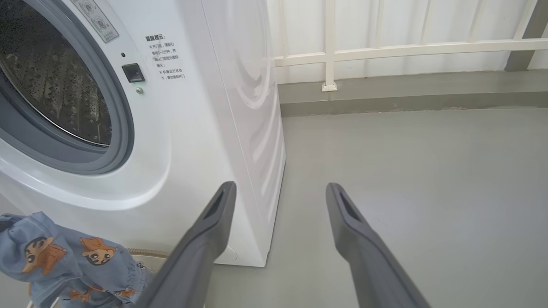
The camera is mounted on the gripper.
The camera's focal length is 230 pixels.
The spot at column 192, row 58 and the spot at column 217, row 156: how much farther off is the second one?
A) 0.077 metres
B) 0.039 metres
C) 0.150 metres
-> A
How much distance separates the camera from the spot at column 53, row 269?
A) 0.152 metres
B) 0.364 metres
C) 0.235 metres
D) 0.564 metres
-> C
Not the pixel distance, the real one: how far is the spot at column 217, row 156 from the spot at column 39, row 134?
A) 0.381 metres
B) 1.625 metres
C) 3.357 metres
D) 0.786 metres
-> A
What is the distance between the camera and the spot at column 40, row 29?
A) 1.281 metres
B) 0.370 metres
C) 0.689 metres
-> B
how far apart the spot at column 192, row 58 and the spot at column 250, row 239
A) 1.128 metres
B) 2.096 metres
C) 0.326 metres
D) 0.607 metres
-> C
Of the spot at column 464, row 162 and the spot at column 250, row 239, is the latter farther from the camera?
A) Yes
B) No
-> B
